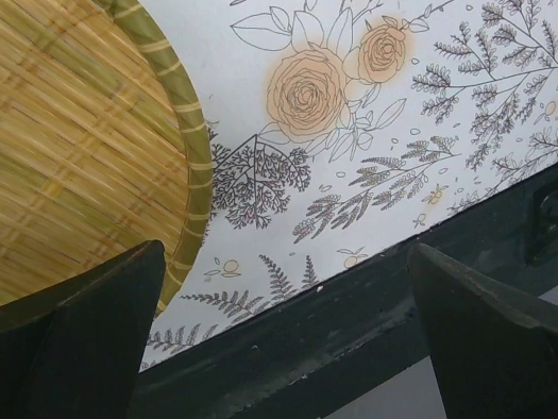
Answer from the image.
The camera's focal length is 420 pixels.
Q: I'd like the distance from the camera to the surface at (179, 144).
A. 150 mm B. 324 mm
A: A
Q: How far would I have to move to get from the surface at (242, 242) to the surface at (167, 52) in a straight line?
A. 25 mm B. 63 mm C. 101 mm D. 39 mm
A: C
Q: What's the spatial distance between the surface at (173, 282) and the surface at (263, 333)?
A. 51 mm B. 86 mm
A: B
